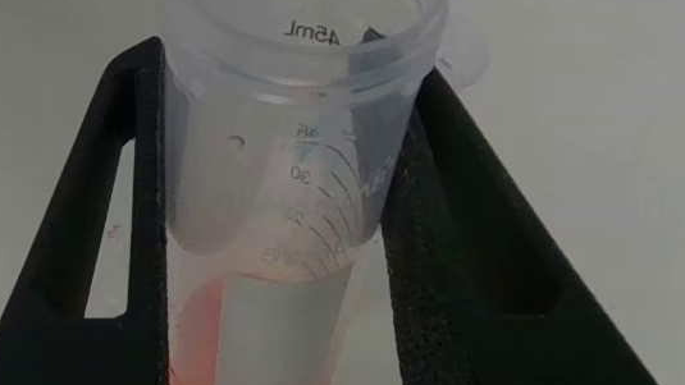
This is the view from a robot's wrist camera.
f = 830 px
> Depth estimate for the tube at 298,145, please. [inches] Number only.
4.0
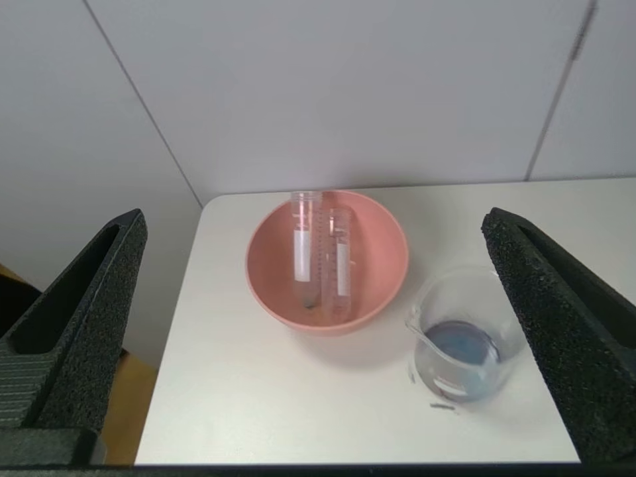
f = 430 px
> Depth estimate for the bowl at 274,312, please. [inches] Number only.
15.5
